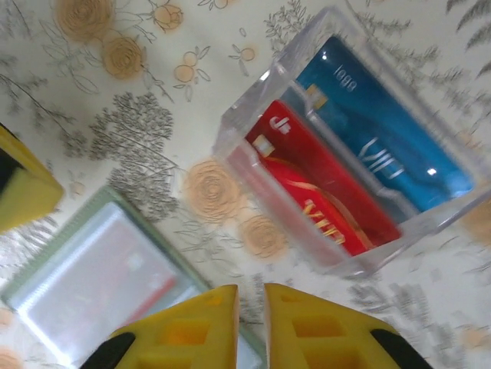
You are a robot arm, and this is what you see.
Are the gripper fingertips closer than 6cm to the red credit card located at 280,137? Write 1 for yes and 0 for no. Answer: 0
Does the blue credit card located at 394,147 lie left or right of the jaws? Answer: Right.
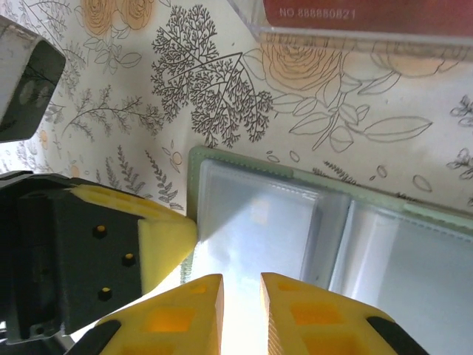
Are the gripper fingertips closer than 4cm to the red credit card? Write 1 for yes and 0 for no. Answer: 0
